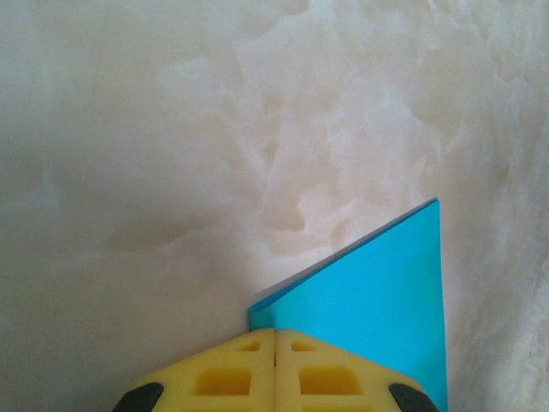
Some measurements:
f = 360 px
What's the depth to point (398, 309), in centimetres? Approximately 13.3 centimetres.
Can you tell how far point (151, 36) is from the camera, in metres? Somewhere near 0.068 metres.
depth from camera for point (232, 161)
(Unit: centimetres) Approximately 8.2 centimetres.
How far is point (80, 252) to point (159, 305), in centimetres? I'd say 1.9 centimetres.
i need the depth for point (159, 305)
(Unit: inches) It's about 2.9 inches away.
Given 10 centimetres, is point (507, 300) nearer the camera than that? no
